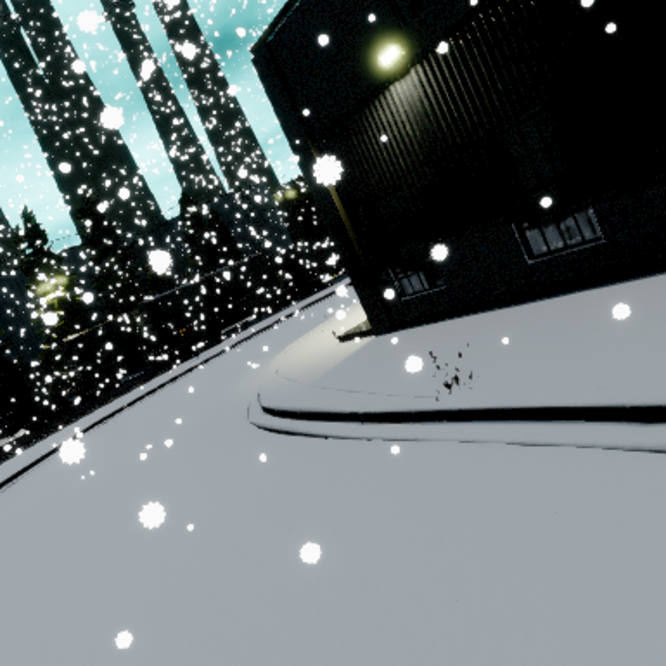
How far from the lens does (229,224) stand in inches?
2415

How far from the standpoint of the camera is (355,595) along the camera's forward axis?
4776mm

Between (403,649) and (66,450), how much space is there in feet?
8.98

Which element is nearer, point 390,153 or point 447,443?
point 447,443

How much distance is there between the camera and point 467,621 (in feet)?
13.1

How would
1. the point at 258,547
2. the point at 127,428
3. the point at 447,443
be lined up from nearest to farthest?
1. the point at 258,547
2. the point at 447,443
3. the point at 127,428

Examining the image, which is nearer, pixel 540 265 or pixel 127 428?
pixel 540 265

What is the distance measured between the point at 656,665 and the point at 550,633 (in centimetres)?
59

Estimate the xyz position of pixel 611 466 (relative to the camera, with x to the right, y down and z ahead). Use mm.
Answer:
(2413, 1180, 5202)

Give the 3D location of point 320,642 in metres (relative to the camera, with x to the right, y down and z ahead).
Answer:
(-0.12, 2.45, 4.37)

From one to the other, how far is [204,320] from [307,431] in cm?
3177

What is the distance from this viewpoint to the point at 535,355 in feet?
26.6

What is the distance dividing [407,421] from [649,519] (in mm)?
4017

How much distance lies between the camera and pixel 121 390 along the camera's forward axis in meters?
35.6

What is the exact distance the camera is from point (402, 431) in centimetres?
789

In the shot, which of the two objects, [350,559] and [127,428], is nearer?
[350,559]

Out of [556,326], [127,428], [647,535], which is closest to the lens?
[647,535]

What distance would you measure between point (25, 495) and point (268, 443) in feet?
34.7

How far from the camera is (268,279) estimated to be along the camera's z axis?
44.1 meters

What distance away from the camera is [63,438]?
24.6 meters

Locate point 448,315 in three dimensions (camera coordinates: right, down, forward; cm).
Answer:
(255, -38, 1300)

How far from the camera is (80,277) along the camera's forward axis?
4911 cm

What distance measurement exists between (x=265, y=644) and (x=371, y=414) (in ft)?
14.7
